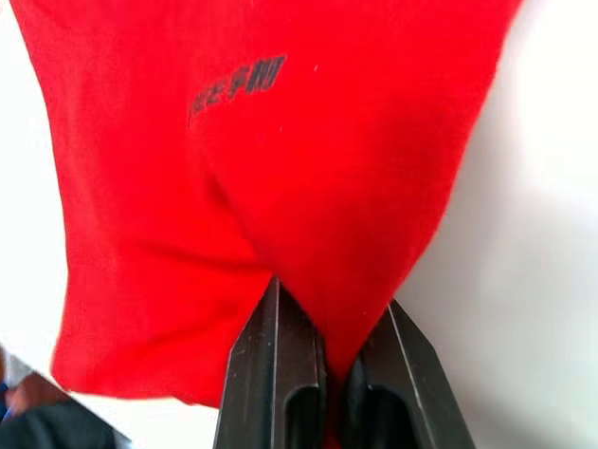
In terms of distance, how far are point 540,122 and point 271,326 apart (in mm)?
66

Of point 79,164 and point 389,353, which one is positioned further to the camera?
point 79,164

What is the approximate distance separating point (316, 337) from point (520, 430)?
0.059m

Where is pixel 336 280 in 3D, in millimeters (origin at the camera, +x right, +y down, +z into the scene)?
(7, 10, 67)

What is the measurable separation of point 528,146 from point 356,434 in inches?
2.54

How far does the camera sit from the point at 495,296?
84 millimetres

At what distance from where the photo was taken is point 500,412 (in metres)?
0.087

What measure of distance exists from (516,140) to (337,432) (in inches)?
2.60

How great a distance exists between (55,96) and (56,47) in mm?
21

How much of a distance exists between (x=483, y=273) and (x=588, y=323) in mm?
22

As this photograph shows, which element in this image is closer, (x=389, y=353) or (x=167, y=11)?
(x=389, y=353)

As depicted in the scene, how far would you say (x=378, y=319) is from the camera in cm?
6.6

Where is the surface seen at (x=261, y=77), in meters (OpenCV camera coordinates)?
(-0.008, -0.032, 0.080)

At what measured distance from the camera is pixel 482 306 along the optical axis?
8.5 cm

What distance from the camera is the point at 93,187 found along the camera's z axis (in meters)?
0.149

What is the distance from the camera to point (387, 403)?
5.8cm

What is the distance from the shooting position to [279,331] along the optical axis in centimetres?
6.4

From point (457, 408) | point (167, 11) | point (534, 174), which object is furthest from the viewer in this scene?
point (167, 11)

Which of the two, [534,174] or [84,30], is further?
[84,30]

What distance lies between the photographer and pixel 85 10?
0.513 ft

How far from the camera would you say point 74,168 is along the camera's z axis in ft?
0.528

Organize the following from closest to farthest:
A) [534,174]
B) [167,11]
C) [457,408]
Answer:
[457,408] → [534,174] → [167,11]

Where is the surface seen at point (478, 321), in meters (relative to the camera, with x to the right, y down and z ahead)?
(0.041, 0.022, 0.086)
